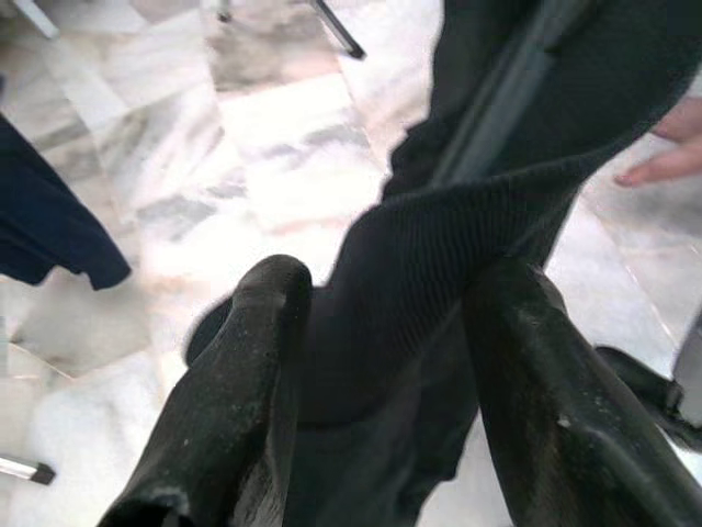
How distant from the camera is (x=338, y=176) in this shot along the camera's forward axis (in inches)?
37.11

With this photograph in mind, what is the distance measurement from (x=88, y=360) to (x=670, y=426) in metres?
1.007

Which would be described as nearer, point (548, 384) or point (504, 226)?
point (548, 384)

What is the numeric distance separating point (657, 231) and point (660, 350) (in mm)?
211

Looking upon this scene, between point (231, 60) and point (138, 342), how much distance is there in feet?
2.482

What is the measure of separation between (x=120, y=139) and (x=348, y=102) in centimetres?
60.1

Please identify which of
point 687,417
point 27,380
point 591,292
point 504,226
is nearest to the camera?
point 504,226

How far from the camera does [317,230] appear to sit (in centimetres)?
90.1

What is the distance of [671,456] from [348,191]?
87.5cm

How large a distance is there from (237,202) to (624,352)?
0.778 metres

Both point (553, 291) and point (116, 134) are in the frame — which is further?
point (116, 134)

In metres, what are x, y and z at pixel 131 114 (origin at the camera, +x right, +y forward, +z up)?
(-0.574, 1.163, 0.399)

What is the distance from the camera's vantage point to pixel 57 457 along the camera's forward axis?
2.704 feet

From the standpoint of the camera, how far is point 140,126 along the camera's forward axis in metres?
1.137

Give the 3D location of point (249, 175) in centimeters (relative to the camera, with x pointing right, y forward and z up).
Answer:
(-22.3, 99.5, 20.4)

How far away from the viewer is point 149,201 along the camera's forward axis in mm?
1027

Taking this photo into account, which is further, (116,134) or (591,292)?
(116,134)

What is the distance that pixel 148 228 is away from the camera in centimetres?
99.4

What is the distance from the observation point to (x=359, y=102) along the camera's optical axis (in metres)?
1.007

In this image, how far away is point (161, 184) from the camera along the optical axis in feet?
3.412

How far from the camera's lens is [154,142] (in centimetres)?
110.4

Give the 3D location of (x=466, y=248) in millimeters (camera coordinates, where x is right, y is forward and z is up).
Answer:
(23, 88, 3)

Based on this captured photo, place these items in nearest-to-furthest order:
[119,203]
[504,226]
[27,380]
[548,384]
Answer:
[548,384], [504,226], [27,380], [119,203]
